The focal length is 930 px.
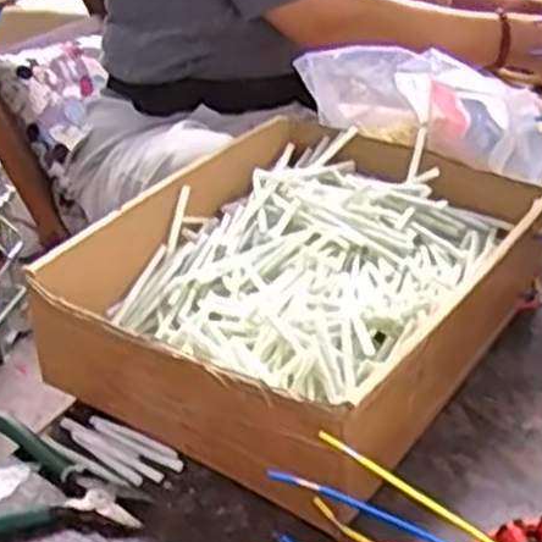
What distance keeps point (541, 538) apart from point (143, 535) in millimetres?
213

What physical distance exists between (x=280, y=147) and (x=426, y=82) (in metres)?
0.130

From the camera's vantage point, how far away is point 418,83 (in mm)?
755

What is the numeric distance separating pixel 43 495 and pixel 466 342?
28.2cm

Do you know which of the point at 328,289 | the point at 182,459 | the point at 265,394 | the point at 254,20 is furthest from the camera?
the point at 254,20

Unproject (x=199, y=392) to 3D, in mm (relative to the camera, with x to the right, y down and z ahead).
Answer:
(-41, 69, 534)

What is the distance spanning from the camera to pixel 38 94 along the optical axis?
117.4 centimetres

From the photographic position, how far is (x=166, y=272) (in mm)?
680

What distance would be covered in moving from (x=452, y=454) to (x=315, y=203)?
0.212 meters

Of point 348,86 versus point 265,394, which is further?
point 348,86

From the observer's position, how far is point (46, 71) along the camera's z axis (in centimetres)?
118.9

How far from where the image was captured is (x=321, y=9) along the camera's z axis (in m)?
0.966

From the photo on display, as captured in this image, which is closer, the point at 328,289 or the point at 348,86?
the point at 328,289

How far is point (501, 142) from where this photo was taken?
757 millimetres

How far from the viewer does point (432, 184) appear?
2.380 ft

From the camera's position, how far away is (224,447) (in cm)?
55.0

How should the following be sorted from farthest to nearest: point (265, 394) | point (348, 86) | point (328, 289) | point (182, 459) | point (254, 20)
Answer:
point (254, 20) > point (348, 86) > point (328, 289) > point (182, 459) > point (265, 394)

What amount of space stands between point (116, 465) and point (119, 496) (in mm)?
31

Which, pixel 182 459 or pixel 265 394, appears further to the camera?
pixel 182 459

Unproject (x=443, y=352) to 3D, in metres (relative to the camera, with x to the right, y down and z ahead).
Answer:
(0.104, 0.049, 0.579)

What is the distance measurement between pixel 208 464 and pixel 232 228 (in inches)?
7.97

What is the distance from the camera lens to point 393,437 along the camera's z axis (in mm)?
556

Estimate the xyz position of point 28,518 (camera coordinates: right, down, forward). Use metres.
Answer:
(-0.138, 0.140, 0.533)
